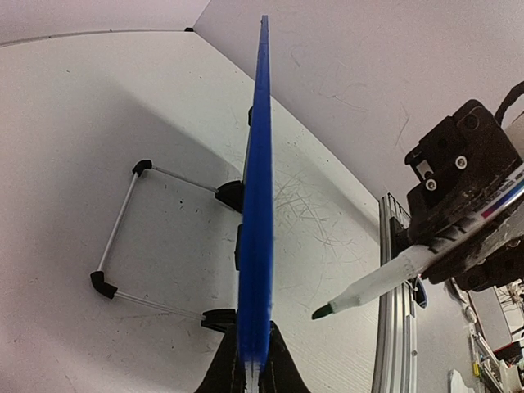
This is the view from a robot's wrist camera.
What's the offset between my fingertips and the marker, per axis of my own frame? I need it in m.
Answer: 0.051 m to the right, 0.035 m up, 0.002 m back.
